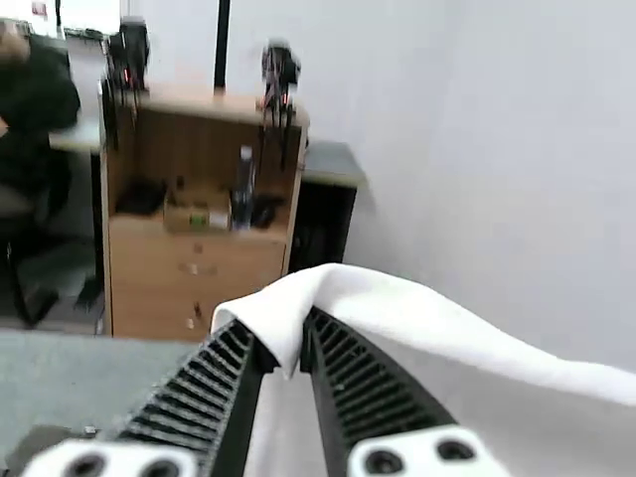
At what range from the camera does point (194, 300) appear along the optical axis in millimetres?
1335

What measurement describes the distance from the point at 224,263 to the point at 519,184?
0.815m

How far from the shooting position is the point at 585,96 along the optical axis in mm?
948

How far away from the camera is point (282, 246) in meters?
1.291

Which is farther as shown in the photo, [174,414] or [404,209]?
[404,209]

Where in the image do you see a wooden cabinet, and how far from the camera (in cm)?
[199, 239], 127.7 cm

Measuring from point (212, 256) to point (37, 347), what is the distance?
63.2 cm

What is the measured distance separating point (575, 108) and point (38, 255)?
214.1cm

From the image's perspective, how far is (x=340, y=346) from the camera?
103 mm

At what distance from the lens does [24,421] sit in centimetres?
55.3

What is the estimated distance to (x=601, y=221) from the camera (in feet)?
2.889

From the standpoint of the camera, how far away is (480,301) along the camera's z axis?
124.5 cm

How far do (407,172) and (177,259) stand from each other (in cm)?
91.6

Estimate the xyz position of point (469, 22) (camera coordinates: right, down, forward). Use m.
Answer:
(0.516, -0.667, 1.437)

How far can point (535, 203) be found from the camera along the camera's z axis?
3.502 feet

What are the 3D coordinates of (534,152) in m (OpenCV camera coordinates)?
(0.545, -0.193, 1.086)

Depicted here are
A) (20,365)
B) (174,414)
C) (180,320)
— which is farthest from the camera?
(180,320)

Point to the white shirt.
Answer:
(416, 329)

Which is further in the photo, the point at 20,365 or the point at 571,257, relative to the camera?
the point at 571,257
